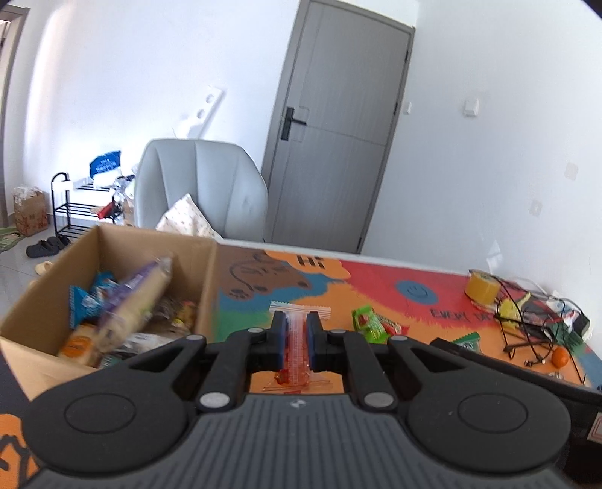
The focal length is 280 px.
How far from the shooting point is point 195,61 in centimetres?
145.2

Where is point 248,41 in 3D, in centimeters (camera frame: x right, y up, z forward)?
(-31.5, 138.2, 144.6)

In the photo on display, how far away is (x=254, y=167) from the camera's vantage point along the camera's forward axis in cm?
94.4

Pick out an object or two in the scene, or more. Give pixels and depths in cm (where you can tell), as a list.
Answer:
- clear red snack packet [298,339]
- desk [430,334]
- cardboard box [113,245]: 27.6 cm

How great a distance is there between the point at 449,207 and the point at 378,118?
36.99 inches

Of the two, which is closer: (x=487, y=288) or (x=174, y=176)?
(x=487, y=288)

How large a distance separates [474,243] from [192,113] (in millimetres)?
1797

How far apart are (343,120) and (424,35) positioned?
36.31 inches

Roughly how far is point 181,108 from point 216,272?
69.92 inches

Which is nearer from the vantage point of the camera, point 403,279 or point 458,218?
point 403,279

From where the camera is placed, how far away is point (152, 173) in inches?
28.79

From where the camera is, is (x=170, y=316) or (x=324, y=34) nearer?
(x=170, y=316)

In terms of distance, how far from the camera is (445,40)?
3.739 ft

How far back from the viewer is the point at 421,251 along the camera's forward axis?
140.0cm

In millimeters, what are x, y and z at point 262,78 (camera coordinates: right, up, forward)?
(-227, 1132, 1573)

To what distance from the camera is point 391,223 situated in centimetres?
176.0

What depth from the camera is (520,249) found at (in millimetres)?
752

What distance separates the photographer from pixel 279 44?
147.7 centimetres
